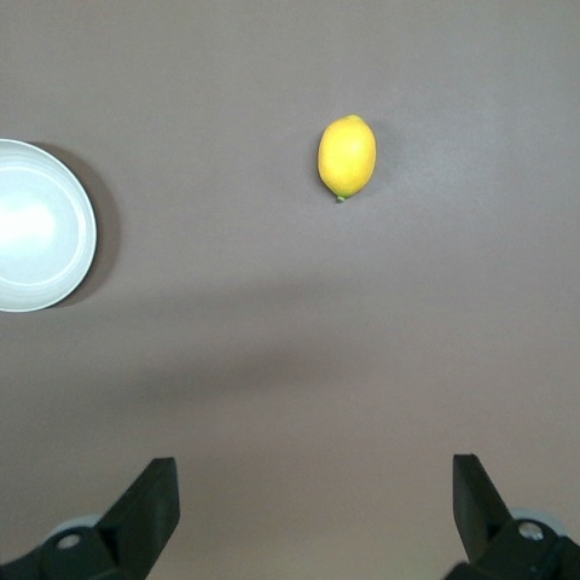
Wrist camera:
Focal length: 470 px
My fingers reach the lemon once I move 0.016 m to the right, 0.178 m up and 0.360 m forward.
